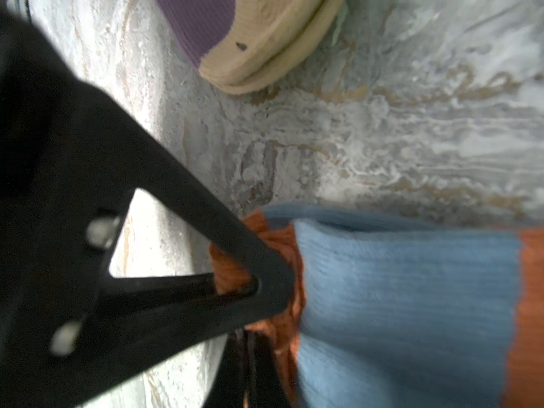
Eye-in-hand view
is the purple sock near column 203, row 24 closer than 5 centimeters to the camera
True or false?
False
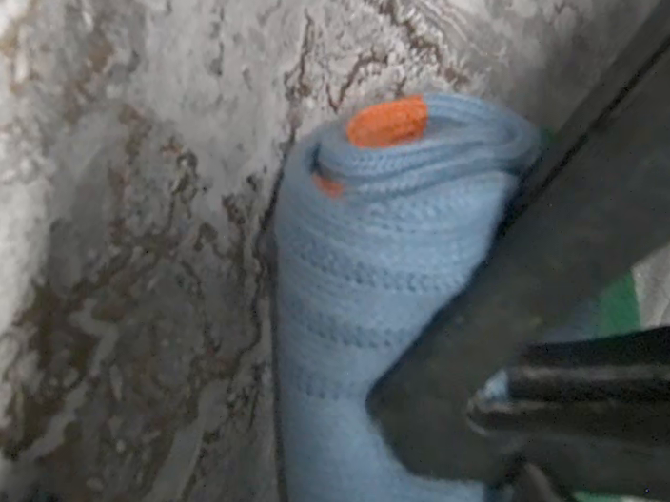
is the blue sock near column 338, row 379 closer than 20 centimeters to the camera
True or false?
True
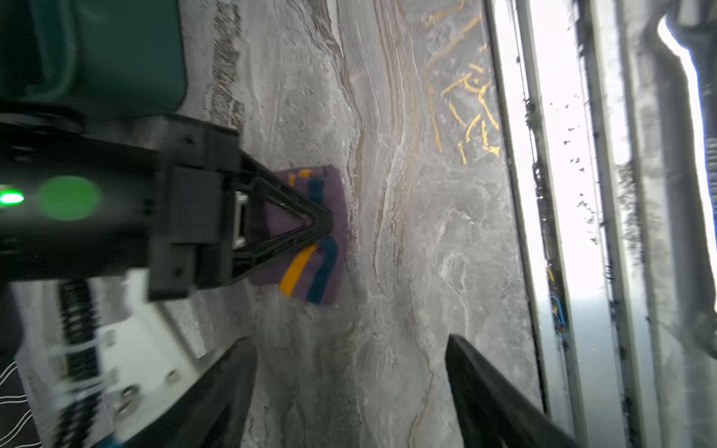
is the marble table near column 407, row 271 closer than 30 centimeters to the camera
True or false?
True
